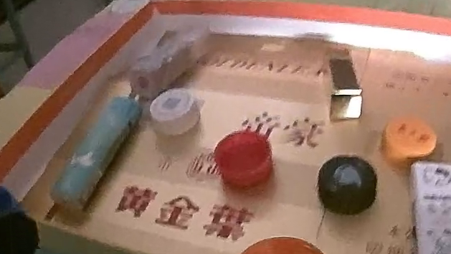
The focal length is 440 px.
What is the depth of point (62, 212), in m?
0.23
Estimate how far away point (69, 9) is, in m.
2.10
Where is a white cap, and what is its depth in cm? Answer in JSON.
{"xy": [176, 113], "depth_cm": 25.5}
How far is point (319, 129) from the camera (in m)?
0.25
